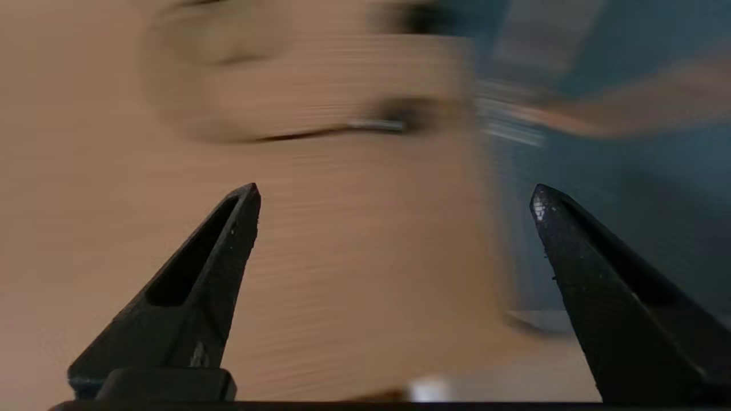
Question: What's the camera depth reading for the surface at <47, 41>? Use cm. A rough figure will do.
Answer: 26 cm.

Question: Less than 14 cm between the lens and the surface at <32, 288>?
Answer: No.

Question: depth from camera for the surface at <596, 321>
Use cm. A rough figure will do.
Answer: 8 cm.

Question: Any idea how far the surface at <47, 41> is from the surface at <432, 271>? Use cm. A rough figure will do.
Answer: 33 cm.

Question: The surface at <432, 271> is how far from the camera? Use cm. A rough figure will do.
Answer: 29 cm.

